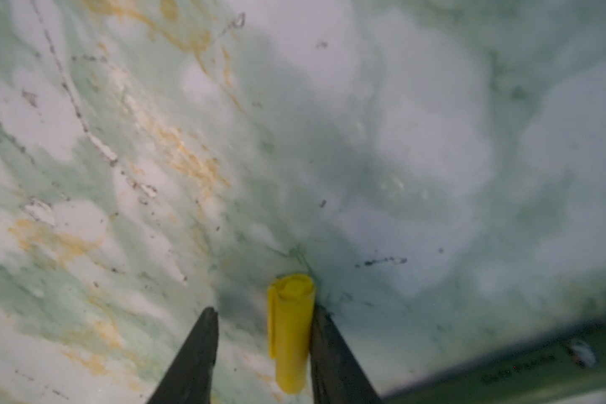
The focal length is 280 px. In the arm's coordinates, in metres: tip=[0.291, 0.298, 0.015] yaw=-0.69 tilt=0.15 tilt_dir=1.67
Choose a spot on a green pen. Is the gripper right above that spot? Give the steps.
Green pen: pixel (518, 375)
Where the gripper would land: (261, 311)
Error right in the picture ≈ 0.080 m
Error up in the picture ≈ -0.007 m
Picture right, in the arm's axes = (cos(yaw), sin(yaw)) = (cos(-0.69), sin(-0.69)) = (0.771, -0.637)
Picture up, in the arm's axes = (-sin(yaw), cos(yaw)) = (0.637, 0.771)
Move = error right × picture right + error up × picture up = 0.080 × (0.771, -0.637) + (-0.007) × (0.637, 0.771) = (0.057, -0.056) m
Goal = tip + move = (0.291, 0.298) + (0.057, -0.056) = (0.348, 0.242) m
Distance to move = √(0.057² + (-0.056)²) = 0.080 m
Lined up (within 0.02 m)? 0.080 ≥ 0.02, so no
